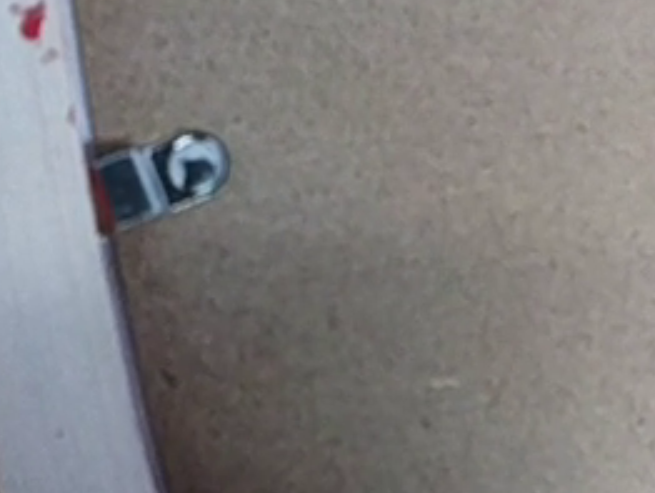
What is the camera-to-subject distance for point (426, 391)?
0.342 feet

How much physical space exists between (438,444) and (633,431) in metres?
0.032

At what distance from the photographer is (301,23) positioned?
0.107 m

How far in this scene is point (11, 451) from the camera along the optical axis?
8.1 cm

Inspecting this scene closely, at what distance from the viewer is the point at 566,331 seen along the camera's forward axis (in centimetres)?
11.3

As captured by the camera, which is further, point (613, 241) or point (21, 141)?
point (613, 241)

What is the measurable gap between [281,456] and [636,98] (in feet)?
0.252

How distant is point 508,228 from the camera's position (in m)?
0.112

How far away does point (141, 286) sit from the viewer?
9.5cm

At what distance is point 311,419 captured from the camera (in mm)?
99

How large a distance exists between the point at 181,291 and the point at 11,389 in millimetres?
23

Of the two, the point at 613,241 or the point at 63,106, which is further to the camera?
the point at 613,241

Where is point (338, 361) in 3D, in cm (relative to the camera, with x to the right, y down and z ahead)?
(0.1, 1.4, 10.1)

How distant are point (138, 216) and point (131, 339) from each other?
1.4cm

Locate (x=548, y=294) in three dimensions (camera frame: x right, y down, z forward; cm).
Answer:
(3.0, 0.6, 11.3)

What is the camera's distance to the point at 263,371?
98 mm

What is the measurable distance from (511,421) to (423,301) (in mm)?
20

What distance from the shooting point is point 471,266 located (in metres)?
0.109

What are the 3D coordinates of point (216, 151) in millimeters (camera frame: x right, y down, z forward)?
(-13, -11, 99)

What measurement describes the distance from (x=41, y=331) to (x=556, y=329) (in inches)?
2.65
